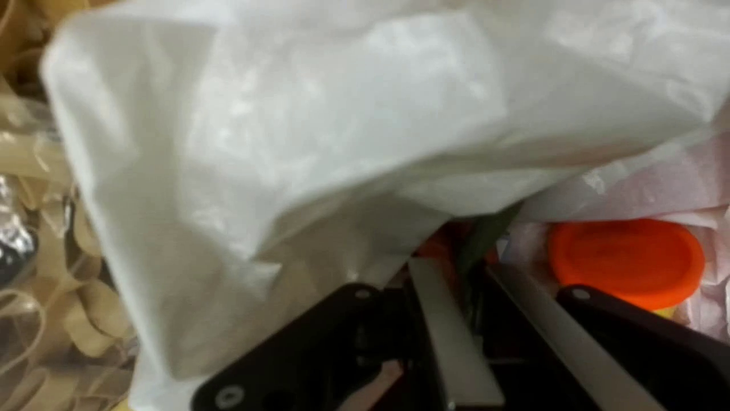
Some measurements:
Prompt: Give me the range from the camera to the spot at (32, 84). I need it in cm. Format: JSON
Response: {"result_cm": 15.1}

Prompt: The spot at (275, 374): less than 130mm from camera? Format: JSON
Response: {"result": true}

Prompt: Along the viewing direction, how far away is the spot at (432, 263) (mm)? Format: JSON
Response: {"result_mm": 136}

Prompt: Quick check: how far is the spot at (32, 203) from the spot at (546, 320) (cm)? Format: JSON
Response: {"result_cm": 16.3}

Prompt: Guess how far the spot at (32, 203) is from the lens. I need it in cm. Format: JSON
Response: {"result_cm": 14.1}

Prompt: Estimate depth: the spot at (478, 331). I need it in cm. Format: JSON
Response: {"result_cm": 14.1}

